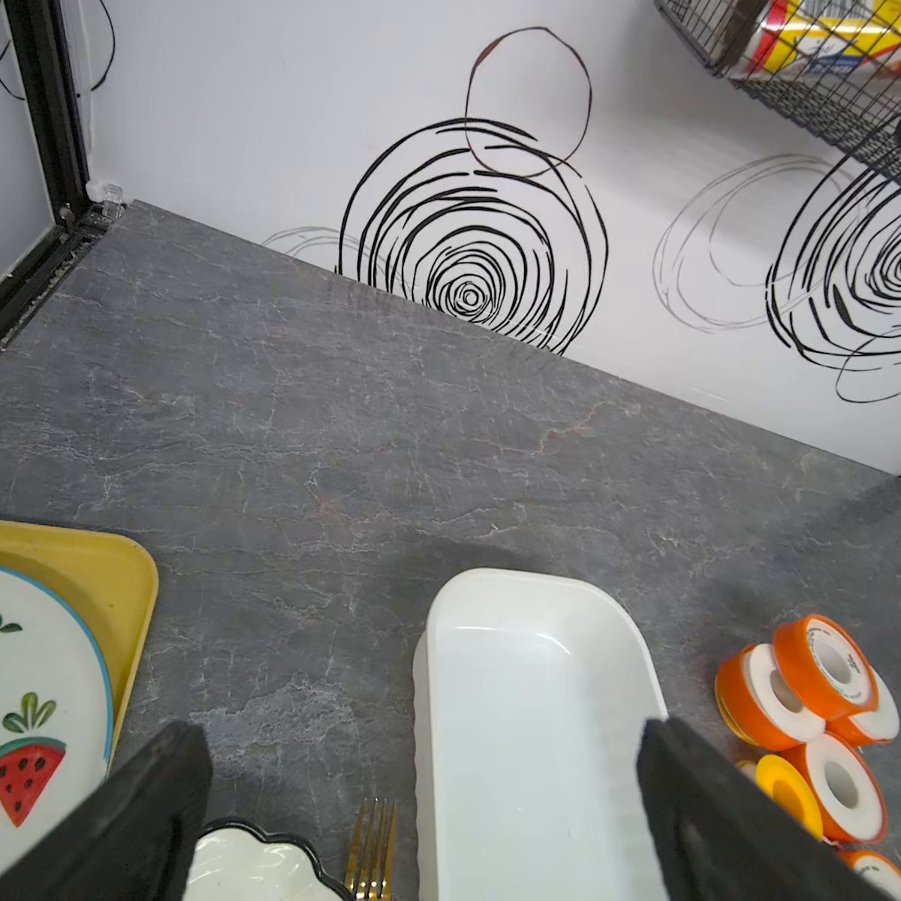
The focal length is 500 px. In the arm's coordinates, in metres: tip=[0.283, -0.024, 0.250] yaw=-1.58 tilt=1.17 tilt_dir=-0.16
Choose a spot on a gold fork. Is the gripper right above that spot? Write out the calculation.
Gold fork: at (378, 858)
Spot straight below the gripper: (281, 830)
Gap right in the picture ≈ 0.061 m
Gap up in the picture ≈ -0.008 m
Picture right, in the arm's axes = (cos(yaw), sin(yaw)) = (cos(-1.58), sin(-1.58)) = (-0.009, -1.000)
Picture up, in the arm's axes = (-sin(yaw), cos(yaw)) = (1.000, -0.009)
Move = gap right × picture right + gap up × picture up = 0.061 × (-0.009, -1.000) + (-0.008) × (1.000, -0.009) = (-0.009, -0.061) m
Goal = tip + move = (0.283, -0.024) + (-0.009, -0.061) = (0.274, -0.085) m
Distance to move = √((-0.009)² + (-0.061)²) = 0.062 m
Lined up (within 0.02 m)? 0.062 ≥ 0.02, so no
